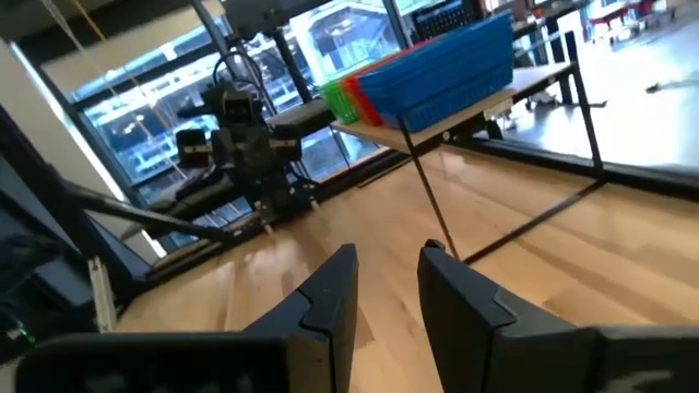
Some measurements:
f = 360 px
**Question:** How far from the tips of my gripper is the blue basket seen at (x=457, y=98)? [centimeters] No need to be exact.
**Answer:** 29 centimeters.

